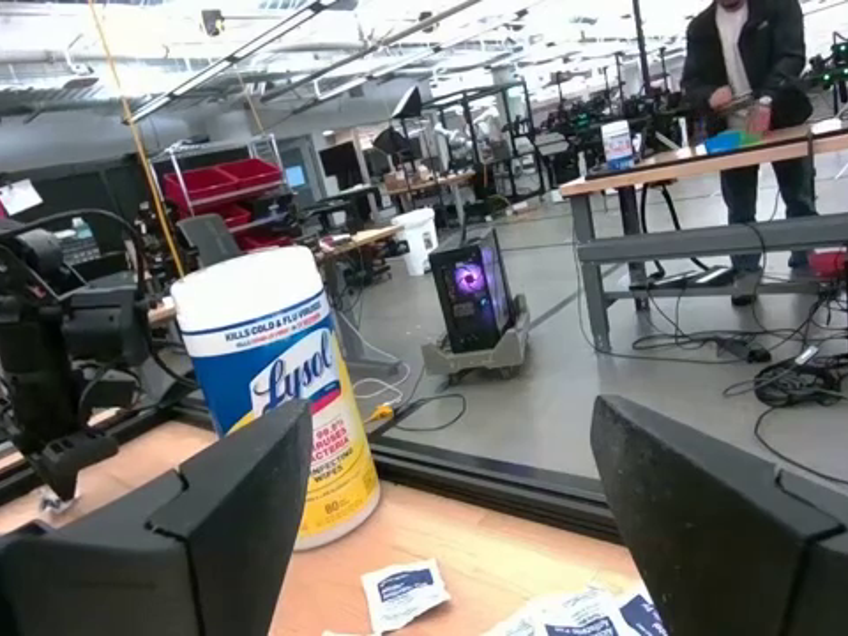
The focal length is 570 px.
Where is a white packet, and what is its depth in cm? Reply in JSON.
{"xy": [405, 590], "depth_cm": 36.7}
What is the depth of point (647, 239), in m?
2.30
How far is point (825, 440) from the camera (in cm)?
172.2
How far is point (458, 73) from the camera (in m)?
5.07
